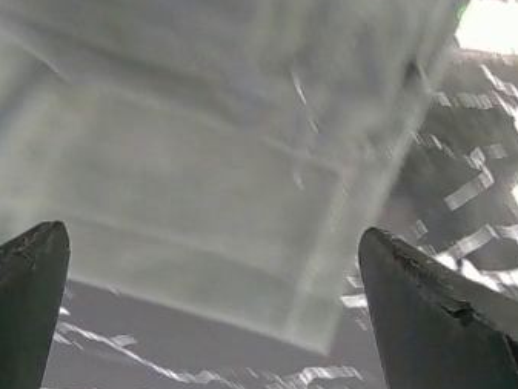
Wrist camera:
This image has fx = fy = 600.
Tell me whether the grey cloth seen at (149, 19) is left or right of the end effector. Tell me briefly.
Confirmed: left.
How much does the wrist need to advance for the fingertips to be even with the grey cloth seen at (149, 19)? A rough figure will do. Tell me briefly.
Approximately 6 centimeters.
